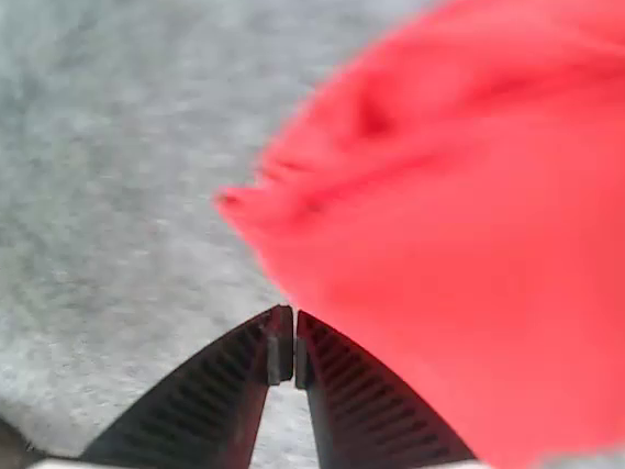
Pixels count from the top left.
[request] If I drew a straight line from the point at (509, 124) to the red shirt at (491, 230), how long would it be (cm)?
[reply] Straight line: 3.3 cm.
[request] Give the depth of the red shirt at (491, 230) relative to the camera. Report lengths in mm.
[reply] About 151 mm from the camera.
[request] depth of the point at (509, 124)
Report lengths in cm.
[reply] That's 13.3 cm.
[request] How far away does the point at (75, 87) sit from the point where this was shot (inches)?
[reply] 5.5 in or so.
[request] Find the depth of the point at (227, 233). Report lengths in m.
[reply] Roughly 0.164 m from the viewpoint.
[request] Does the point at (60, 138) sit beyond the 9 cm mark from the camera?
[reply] yep
